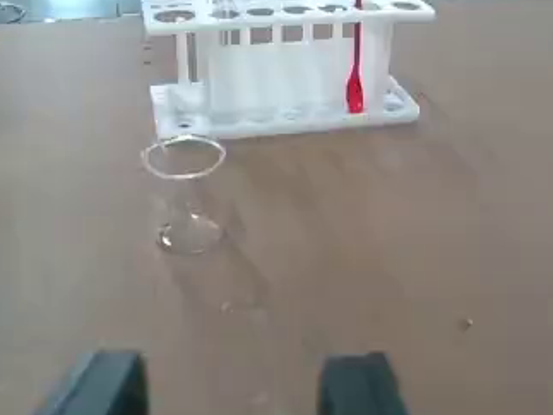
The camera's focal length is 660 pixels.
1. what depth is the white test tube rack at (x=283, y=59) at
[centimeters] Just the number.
51.6
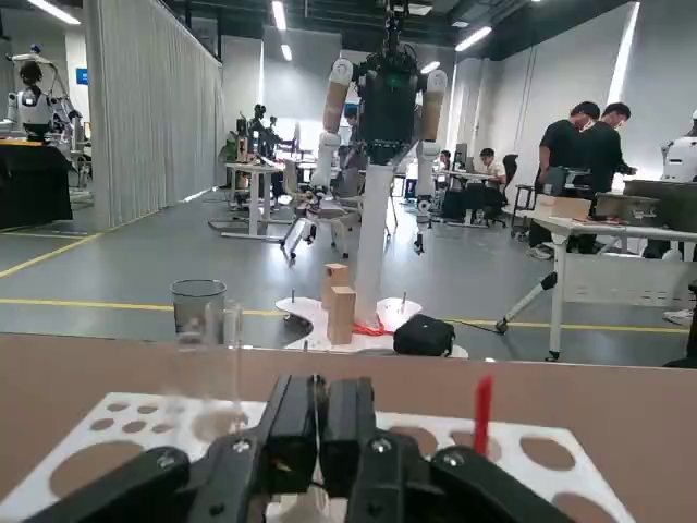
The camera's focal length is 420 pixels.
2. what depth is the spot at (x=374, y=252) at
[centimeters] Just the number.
203.7
